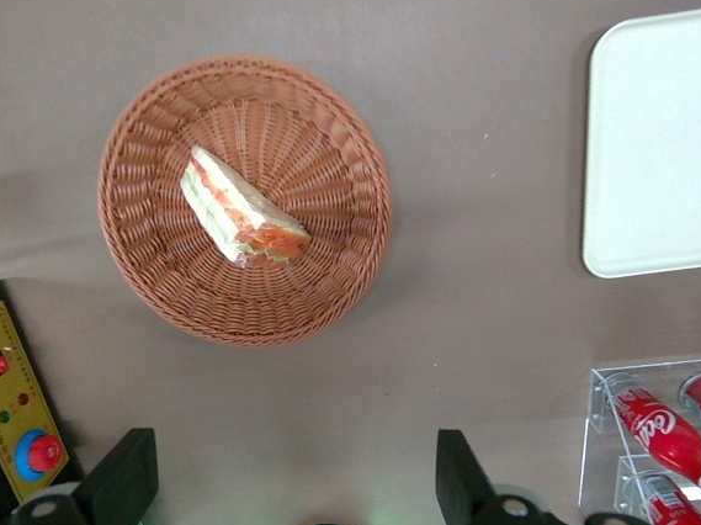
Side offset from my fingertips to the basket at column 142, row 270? left: 7.5in
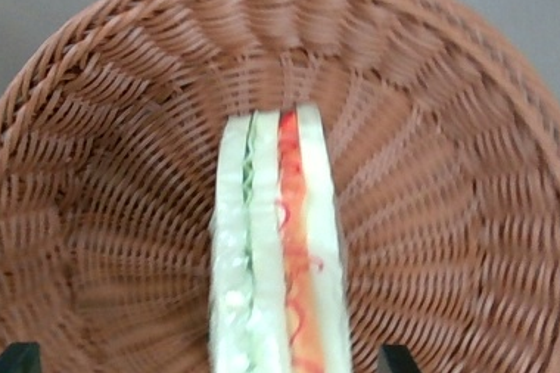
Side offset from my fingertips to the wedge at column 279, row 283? right: 0.8in
